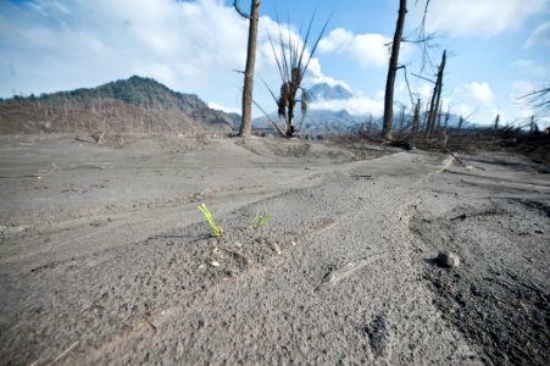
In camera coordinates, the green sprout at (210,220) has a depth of 847 mm.
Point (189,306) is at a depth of 637 mm.
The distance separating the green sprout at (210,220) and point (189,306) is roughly 257 mm.
